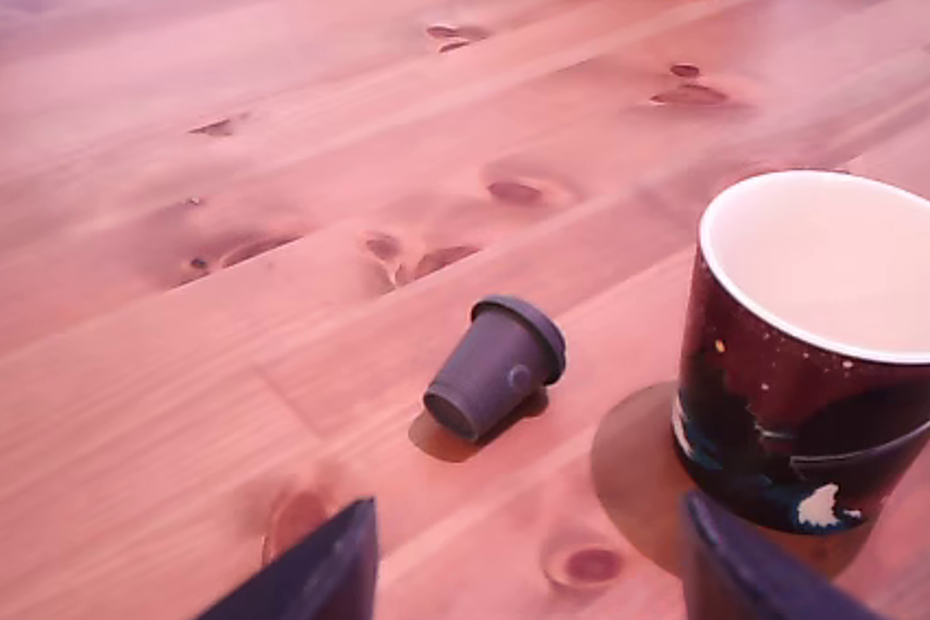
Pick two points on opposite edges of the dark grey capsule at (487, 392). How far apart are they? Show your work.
Physical size ≈ 4.7 cm
Edges: (460, 439), (536, 309)
Size in the image = sqrt((536 - 460)^2 + (439 - 309)^2) = 151 px
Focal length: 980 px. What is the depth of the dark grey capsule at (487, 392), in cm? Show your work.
Distance from the camera = focal length * physical size / size in the image = 980 * 4.7 / 151 = 30.5 cm
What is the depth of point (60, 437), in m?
0.302
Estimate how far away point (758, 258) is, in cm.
30.8
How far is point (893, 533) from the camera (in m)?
0.296
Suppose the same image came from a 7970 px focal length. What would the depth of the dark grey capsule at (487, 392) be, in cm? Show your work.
Distance from the camera = focal length * physical size / size in the image = 7970 * 4.7 / 151 = 248.1 cm
